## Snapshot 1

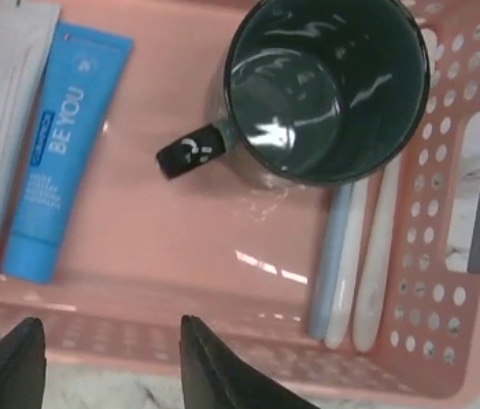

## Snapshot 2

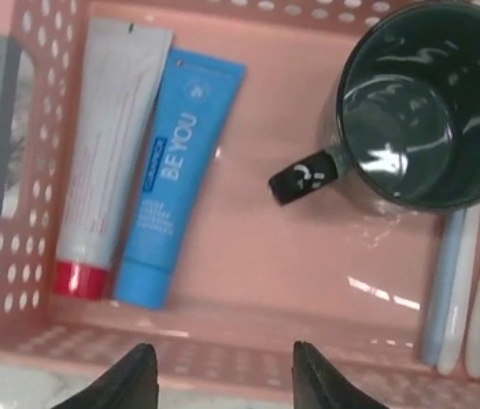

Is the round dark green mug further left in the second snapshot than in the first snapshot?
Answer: no
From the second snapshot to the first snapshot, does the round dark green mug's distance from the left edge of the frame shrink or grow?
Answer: shrink
